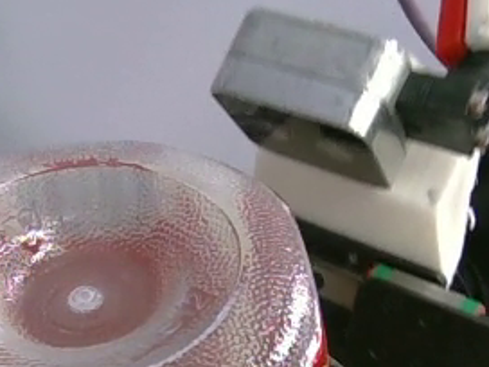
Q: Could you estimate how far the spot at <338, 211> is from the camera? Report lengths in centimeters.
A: 21.2 cm
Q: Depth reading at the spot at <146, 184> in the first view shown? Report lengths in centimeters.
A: 12.0 cm
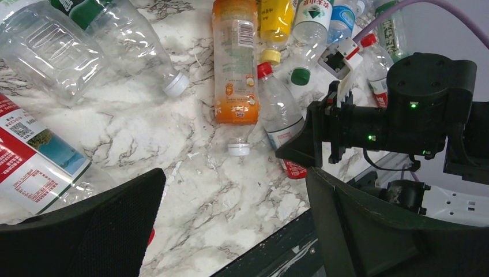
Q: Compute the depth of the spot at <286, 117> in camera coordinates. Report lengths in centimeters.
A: 41.2 cm
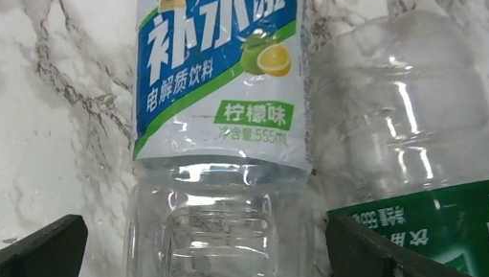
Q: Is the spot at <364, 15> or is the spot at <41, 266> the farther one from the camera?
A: The spot at <364, 15>
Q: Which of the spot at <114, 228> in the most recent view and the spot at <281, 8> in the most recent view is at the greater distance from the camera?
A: The spot at <114, 228> in the most recent view
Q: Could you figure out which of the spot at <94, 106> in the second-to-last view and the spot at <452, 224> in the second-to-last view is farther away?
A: The spot at <94, 106> in the second-to-last view
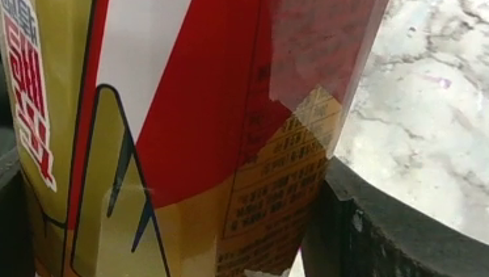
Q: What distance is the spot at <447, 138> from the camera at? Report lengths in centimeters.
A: 34.6 cm
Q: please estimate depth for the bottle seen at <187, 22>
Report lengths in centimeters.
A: 7.2 cm
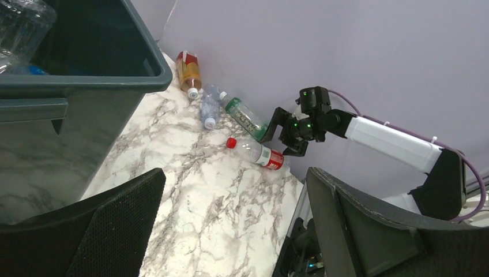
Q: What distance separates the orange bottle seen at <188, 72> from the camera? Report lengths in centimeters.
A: 79.2 cm
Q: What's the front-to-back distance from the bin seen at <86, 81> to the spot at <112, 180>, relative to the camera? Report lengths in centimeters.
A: 32.0 cm
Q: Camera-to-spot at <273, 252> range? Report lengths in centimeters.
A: 63.5 cm
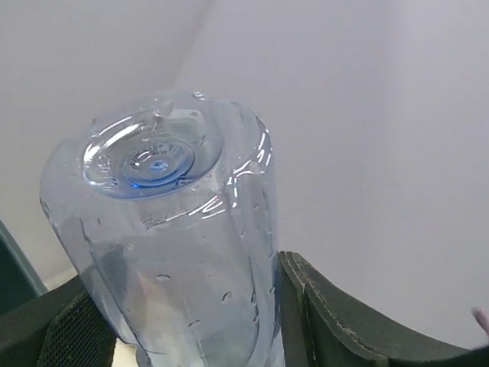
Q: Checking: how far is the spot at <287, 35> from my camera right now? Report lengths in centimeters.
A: 78.6 cm
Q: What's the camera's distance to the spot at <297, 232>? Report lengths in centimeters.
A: 83.2 cm
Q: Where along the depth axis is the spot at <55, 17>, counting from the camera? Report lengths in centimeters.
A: 51.9 cm
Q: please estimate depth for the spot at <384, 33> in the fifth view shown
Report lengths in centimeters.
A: 65.0 cm
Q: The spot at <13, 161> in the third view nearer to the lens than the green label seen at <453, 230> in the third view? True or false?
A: False
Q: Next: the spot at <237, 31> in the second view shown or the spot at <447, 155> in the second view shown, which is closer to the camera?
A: The spot at <447, 155> in the second view shown
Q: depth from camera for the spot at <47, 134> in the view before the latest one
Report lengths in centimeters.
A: 21.3 cm
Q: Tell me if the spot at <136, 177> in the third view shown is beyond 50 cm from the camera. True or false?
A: False
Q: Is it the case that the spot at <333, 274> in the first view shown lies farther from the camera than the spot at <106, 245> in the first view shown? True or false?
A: True
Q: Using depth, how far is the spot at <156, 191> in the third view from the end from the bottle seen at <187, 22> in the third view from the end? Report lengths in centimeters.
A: 3.1 cm
